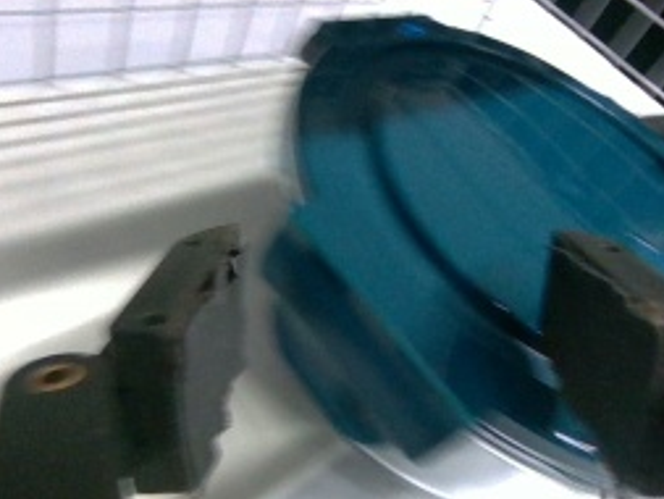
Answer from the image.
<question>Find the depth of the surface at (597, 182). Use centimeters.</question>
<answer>17.2</answer>
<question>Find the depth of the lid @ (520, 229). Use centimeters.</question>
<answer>14.1</answer>
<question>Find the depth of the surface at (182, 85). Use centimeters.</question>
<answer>22.9</answer>
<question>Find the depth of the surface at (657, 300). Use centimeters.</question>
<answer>7.9</answer>
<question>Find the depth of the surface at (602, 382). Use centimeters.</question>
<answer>8.4</answer>
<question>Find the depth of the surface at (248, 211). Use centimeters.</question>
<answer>20.0</answer>
